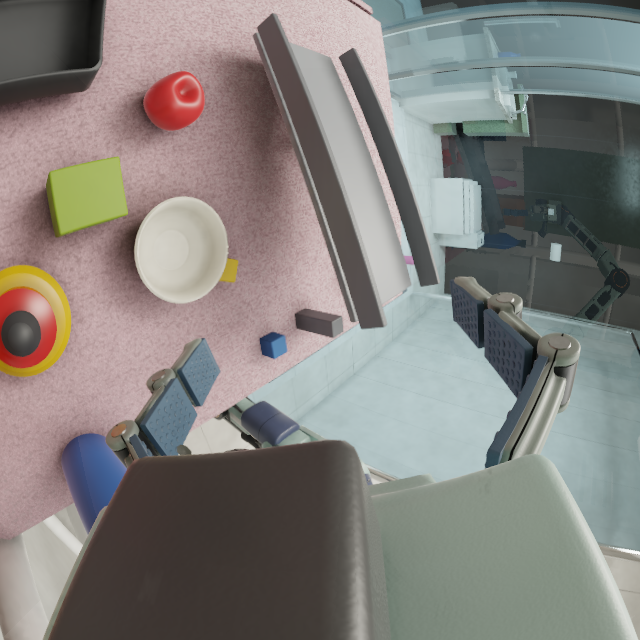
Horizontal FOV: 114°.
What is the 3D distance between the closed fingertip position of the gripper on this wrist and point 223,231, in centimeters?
19.0

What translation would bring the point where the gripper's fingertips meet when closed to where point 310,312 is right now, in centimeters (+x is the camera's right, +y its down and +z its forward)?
(-1.8, -1.6, 28.8)

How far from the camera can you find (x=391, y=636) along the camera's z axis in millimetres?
24

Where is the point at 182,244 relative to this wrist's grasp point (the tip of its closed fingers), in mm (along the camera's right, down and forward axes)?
(-145, -82, 130)

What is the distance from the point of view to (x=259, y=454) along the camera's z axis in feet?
0.11

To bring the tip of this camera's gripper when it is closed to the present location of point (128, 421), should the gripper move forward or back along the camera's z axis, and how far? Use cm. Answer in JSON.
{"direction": "back", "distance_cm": 5.9}

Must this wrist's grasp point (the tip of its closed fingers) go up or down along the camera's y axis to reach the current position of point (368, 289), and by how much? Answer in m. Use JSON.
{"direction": "up", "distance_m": 0.032}

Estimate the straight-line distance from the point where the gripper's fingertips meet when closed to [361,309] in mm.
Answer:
132

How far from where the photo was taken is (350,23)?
424mm

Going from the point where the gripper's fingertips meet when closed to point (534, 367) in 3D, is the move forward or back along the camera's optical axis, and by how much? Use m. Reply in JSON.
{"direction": "back", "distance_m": 0.089}

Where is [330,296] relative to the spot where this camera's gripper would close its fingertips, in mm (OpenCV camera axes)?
(13, -43, 354)

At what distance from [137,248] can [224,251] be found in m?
0.09

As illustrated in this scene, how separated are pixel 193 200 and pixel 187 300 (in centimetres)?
9.5

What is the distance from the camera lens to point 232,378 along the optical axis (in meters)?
0.40

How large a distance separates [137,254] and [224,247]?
9.4 cm

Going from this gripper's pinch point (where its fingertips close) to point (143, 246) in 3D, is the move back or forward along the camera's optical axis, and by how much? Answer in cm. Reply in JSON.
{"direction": "forward", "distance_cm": 9.2}

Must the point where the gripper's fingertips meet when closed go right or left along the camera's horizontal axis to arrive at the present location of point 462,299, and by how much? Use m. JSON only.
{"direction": "right", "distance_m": 0.065}

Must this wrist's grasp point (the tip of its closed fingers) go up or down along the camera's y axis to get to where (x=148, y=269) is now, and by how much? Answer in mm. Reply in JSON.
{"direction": "up", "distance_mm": 53}

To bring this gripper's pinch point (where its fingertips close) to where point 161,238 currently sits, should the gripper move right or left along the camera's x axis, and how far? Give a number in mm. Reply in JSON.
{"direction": "left", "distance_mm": 160}

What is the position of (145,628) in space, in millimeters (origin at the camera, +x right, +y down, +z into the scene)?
(-14, 25, 15)
